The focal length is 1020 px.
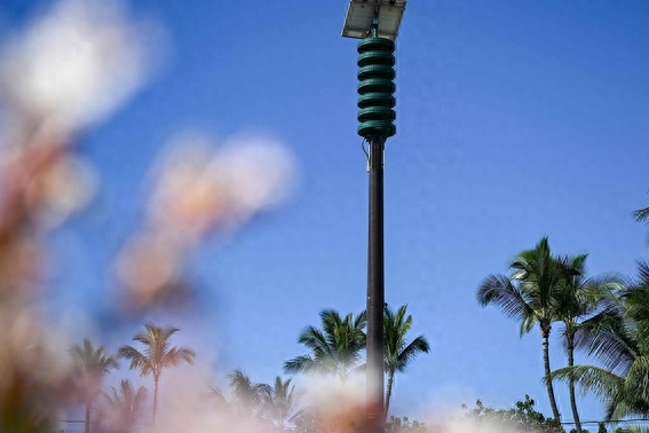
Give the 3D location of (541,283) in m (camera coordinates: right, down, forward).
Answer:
(8.50, 2.62, 39.55)

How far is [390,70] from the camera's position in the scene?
40.3ft

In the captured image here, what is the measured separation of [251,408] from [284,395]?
10021 mm

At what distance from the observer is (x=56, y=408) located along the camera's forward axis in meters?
4.94

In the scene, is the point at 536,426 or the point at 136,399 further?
the point at 536,426

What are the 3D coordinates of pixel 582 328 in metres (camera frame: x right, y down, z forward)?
(9.47, 4.10, 37.16)

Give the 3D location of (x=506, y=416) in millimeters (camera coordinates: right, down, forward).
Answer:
(4851, 5322, 27026)

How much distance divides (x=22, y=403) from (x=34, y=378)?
26 cm

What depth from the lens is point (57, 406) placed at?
4960 mm

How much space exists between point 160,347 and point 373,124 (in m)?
5.62

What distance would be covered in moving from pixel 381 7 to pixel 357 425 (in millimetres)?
5041

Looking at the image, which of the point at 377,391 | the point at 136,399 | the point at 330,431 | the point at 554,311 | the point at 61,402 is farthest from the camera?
the point at 554,311

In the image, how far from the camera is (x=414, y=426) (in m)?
28.5

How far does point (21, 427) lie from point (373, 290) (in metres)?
7.39

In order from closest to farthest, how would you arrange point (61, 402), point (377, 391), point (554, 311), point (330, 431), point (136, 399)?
1. point (61, 402)
2. point (136, 399)
3. point (377, 391)
4. point (330, 431)
5. point (554, 311)

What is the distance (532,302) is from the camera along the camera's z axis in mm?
39813

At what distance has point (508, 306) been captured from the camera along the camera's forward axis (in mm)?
40368

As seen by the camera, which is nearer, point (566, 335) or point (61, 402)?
point (61, 402)

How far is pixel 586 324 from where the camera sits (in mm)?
36285

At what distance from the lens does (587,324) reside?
36.2m

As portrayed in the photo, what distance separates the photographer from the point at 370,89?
1224 centimetres

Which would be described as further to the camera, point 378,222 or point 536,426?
point 536,426

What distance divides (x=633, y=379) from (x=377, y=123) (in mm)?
16693
